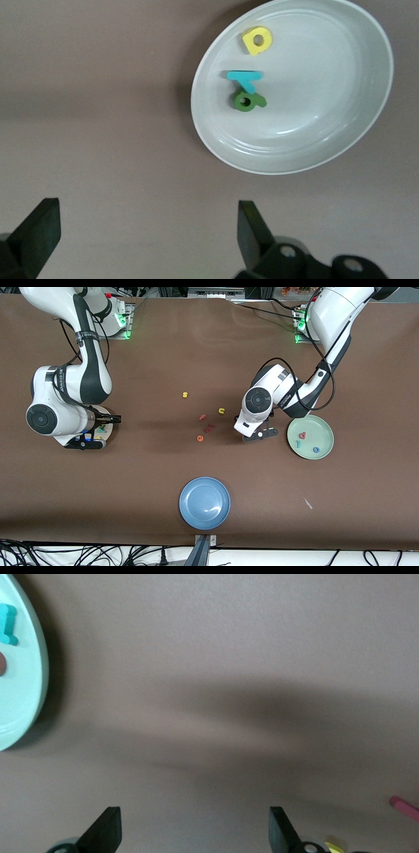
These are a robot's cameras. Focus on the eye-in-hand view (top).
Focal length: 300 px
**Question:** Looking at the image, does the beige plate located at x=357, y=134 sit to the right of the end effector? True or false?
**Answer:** True

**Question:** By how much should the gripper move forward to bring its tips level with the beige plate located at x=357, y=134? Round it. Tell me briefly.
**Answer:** The approach-axis offset between the TCP and the beige plate located at x=357, y=134 is 0.16 metres.

